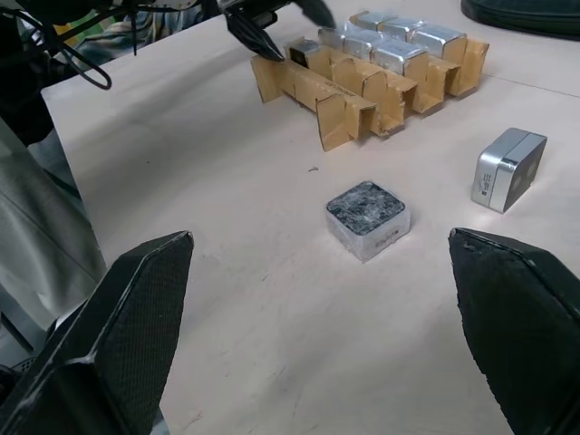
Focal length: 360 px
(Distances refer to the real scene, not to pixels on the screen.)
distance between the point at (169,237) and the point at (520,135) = 22.5 centimetres
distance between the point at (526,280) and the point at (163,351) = 7.5 centimetres
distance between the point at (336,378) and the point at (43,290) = 86.1 centimetres
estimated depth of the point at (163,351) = 7.6 centimetres
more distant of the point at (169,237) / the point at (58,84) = The point at (58,84)
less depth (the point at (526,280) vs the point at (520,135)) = The point at (526,280)
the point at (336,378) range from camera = 17.8 centimetres
